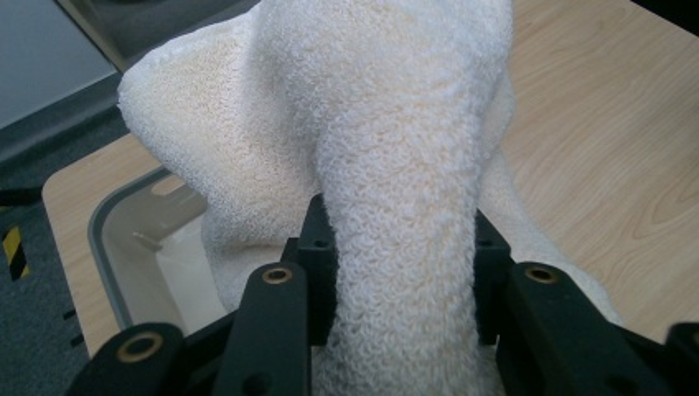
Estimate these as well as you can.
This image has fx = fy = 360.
Compute the depth of the white towel near (396, 165) in camera coordinates. [mm] Digits only.
Answer:
75
From the viewpoint of this shot, is the point at (300, 33) under 200 mm away? (Y/N)
Answer:
Y
what is distance of the point at (142, 223) to the camera
[mm] Digits only.
Answer:
355
From where this photo was taken, how far away is the point at (51, 273)? [mm] Digits only.
Answer:
1031
The point at (98, 187) to the white towel near (396, 165), how far? [mm] Digits only.
Answer:
479
